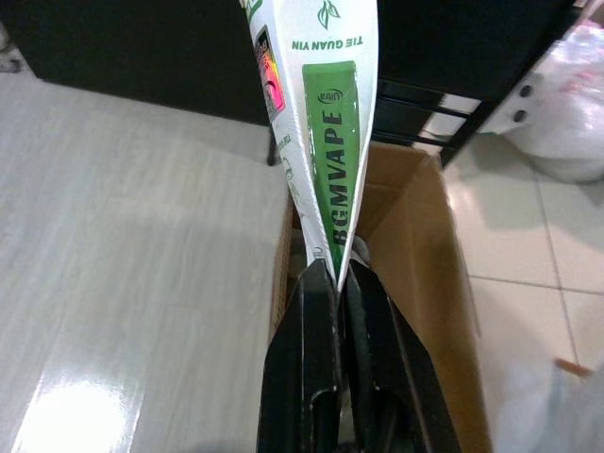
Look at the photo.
What's the depth of pixel (x=193, y=138) in this frame?
=> It's about 36.5 in away.
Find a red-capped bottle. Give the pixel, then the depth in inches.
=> I can't find the red-capped bottle in this picture.
